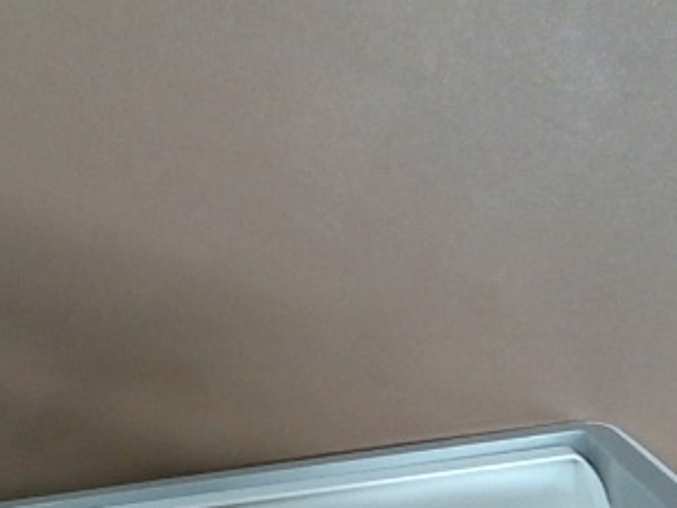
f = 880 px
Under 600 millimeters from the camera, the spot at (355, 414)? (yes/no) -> yes
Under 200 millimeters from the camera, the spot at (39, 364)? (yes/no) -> no
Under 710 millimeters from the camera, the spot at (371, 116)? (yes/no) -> yes
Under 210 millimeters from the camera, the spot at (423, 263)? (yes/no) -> no
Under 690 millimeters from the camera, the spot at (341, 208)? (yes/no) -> yes
